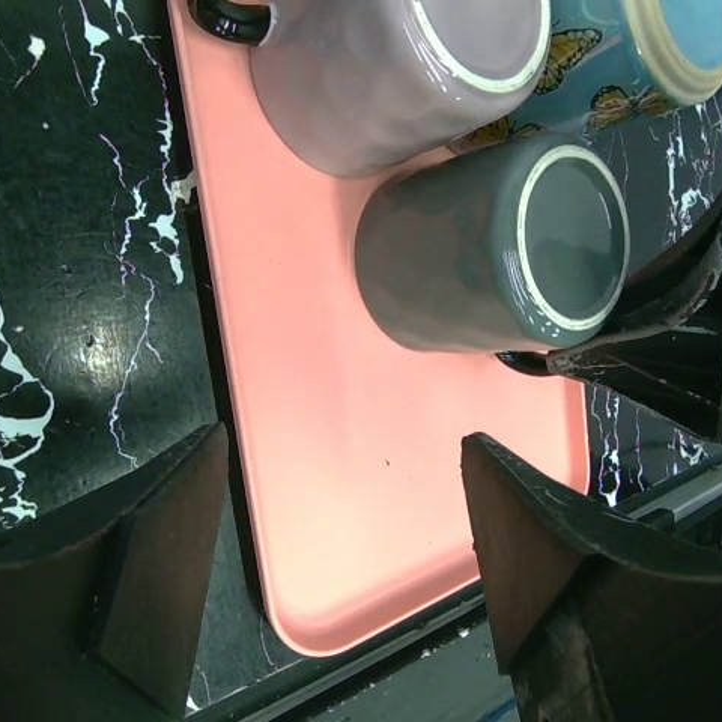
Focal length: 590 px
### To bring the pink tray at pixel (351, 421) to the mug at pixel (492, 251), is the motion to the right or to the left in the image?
right

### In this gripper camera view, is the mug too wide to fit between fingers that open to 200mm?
no

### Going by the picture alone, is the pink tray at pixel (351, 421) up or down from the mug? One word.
down

